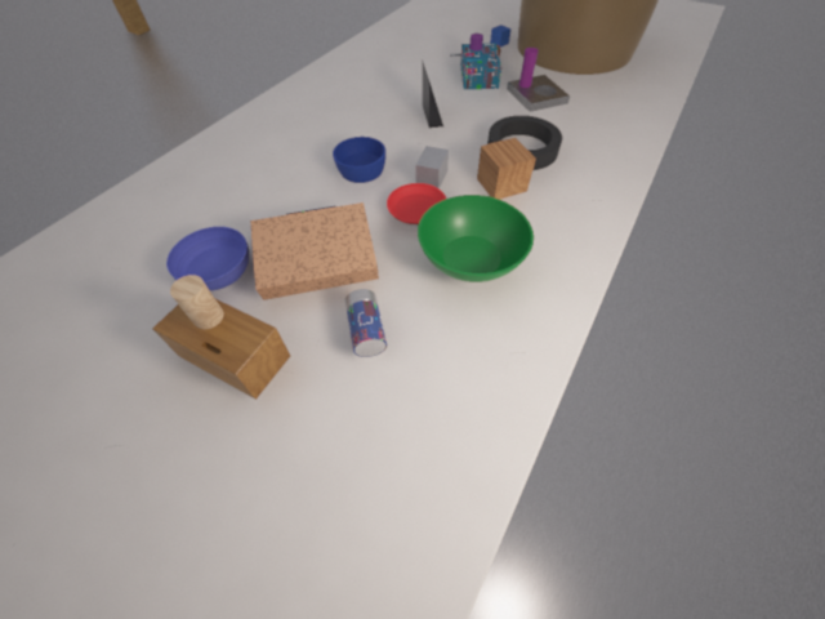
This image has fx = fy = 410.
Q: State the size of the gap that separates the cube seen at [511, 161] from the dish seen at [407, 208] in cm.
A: approx. 6cm
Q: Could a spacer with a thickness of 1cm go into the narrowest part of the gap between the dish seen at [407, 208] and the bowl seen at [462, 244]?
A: yes
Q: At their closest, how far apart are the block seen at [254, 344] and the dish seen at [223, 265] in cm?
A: approx. 3cm
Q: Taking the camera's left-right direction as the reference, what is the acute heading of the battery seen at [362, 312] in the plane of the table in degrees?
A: approx. 77°
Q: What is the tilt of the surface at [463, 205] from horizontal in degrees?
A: approx. 67°
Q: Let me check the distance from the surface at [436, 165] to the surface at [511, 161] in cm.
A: approx. 9cm
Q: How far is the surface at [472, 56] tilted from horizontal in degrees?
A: approx. 2°
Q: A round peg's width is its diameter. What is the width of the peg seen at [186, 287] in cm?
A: approx. 3cm
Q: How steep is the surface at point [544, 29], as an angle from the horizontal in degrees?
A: approx. 86°
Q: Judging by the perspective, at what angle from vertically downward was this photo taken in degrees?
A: approx. 36°
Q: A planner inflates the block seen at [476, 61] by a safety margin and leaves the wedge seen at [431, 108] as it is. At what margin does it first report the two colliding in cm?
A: approx. 7cm
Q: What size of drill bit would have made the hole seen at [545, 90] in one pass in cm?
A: approx. 4cm
